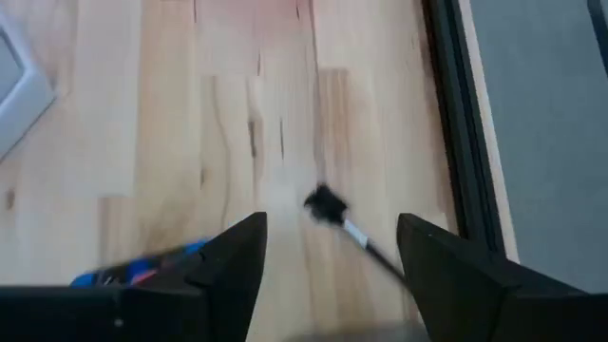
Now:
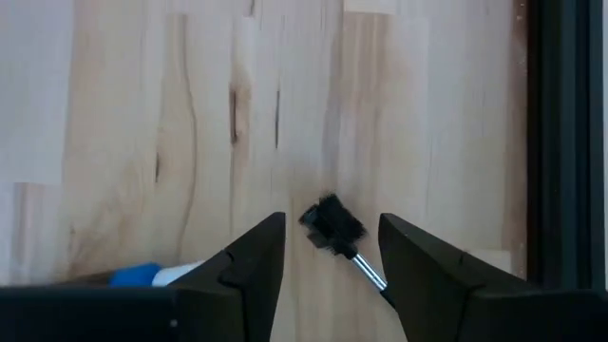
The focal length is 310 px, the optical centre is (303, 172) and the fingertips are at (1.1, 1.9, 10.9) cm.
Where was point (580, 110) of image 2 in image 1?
[470, 123]
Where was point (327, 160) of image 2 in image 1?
[318, 163]
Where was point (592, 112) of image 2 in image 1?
[476, 124]
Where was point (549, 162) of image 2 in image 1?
[458, 154]
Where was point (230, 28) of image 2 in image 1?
[244, 83]
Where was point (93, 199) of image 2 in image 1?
[157, 203]
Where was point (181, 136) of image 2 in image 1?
[217, 154]
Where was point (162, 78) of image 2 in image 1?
[201, 117]
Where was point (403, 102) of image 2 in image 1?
[363, 125]
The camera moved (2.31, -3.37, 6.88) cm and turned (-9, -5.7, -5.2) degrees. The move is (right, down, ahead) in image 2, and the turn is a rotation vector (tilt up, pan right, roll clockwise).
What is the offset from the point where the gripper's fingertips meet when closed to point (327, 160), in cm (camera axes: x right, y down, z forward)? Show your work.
Same point in image 1: (318, 163)
Lens distortion: small
With the camera's turn undone = (318, 163) rotated by (9, 5.7, 5.2) degrees = (353, 116)
Parallax in y = 116 - 160 = -44 px
Pixels from centre = 116 - 172 = -56 px
Depth = (focal length * move down - pixels from centre * move ahead) / parallax = (310 * (-3.37) - (-56) * 6.88) / (-44) = (-1044.7 - (-385.28)) / (-44) = -659.42 / (-44) = 15.0 cm
Right of the camera = (x - centre x) * depth / focal length = (327 - 303) * 15.0 / 310 = 1.2 cm
Down from the camera = (y - centre y) * depth / focal length = (160 - 172) * 15.0 / 310 = -0.6 cm
Offset = (right, down, depth) - fingertips = (1.2, -0.6, 15.0) - (1.1, 1.9, 10.9) = (0.1, -2.5, 4.1) cm
Would closing now pinch that exact spot? no
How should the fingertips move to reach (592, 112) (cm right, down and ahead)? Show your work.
Same point in image 1: (476, 124)
Lens distortion: small
With the camera's turn undone = (476, 124) rotated by (9, 5.7, 5.2) degrees = (533, 87)
Parallax in x = 533 - 592 = -59 px
Pixels from centre = 533 - 303 = 230 px
Depth = (focal length * move right - pixels from centre * move ahead) / parallax = (310 * 2.31 - 230 * 6.88) / (-59) = (716.1 - 1582.4) / (-59) = -866.3 / (-59) = 14.7 cm
Right of the camera: about 13.9 cm
Down from the camera: about -2.8 cm
Offset = (right, down, depth) - fingertips = (13.9, -2.8, 14.7) - (1.1, 1.9, 10.9) = (12.8, -4.7, 3.8) cm
Would closing now pinch that exact spot? no
